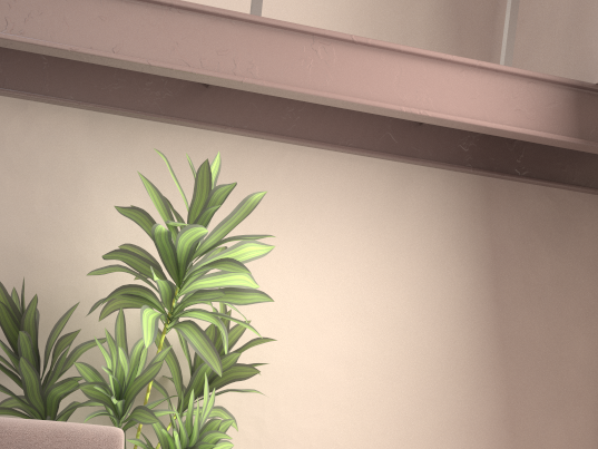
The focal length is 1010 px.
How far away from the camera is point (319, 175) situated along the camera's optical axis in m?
4.10

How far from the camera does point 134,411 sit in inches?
123

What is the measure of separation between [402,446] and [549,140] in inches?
52.8

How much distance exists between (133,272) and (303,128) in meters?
1.05

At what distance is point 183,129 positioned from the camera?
396 centimetres

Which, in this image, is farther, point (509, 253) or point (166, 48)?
point (509, 253)

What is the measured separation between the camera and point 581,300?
173 inches

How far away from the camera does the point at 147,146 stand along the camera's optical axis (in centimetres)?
391

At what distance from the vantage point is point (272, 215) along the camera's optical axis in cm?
403

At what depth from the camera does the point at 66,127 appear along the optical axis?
3828 millimetres

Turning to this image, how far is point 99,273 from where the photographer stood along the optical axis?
10.9 feet

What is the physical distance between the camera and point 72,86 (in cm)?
383

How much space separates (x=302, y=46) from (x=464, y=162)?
45.6 inches

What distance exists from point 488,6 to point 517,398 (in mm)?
1627

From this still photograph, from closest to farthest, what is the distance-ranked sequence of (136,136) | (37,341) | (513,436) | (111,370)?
1. (111,370)
2. (37,341)
3. (136,136)
4. (513,436)

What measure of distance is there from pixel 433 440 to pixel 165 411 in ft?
4.67

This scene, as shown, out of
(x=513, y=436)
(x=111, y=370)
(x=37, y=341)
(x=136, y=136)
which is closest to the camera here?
(x=111, y=370)

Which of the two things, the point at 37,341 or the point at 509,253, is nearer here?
the point at 37,341

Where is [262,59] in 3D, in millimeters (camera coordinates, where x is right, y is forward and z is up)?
(-116, 3324, 497)

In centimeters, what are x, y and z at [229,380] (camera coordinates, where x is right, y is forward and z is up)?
(-25, 357, -55)

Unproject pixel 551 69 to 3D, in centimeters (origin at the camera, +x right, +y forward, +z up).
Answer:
(93, 395, 55)

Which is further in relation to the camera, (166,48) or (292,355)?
(292,355)

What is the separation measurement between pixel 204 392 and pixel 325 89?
1046mm
